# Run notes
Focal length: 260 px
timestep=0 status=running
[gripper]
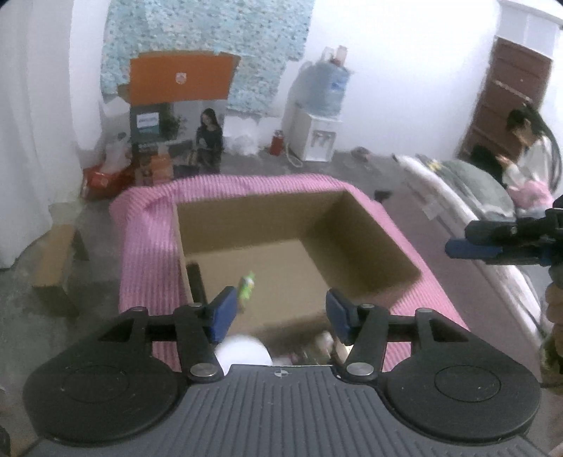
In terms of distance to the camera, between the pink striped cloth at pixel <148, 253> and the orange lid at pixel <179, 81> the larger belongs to the orange lid.
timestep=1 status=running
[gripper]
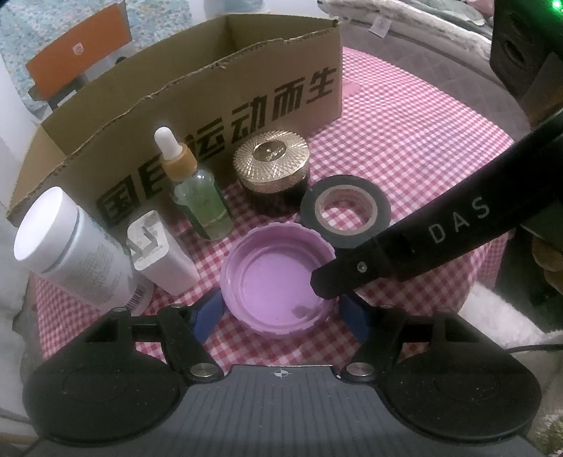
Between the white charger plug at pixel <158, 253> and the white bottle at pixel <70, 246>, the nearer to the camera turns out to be the white bottle.
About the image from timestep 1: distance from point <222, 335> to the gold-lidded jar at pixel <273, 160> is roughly 12.5 centimetres
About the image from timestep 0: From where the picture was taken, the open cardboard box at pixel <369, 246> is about 43.7 centimetres away.
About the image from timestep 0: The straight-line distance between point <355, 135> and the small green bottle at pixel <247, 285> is 207.1 centimetres.
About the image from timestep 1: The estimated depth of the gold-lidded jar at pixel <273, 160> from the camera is 18.1 centimetres.
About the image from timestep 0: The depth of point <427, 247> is 80.1 centimetres.
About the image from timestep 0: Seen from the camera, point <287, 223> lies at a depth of 47.1 centimetres.
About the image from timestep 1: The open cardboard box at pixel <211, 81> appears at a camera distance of 15.3 centimetres.
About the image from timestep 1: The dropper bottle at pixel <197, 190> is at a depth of 16.5 centimetres.
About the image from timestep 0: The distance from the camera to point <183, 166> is 117.5 centimetres.
